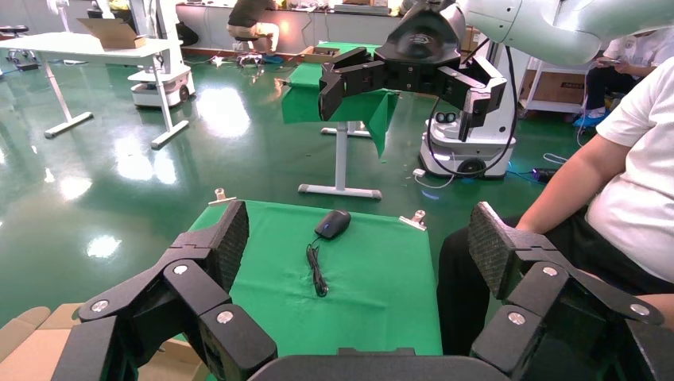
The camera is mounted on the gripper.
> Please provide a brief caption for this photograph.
A robotic gripper faces a computer mouse on a green-covered surface.
> the point at (34, 248) or the point at (523, 192) nearer to camera
Reply in plain English.
The point at (34, 248), by the look of it.
> Estimate the camera's range to the point at (57, 125). Reply in plain English.
The depth is 3.37 m.
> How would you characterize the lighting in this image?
Bright, with glare reflected on the floor.
> How far off is the mouse at (332, 225) from whoever took this picture? Reply in plain English.
Approximately 0.86 m.
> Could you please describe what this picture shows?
The picture shows a black gripper in front of a green-covered surface holding a black wired computer mouse, with another robotic arm, seated people and tables in a room with a shiny green floor.
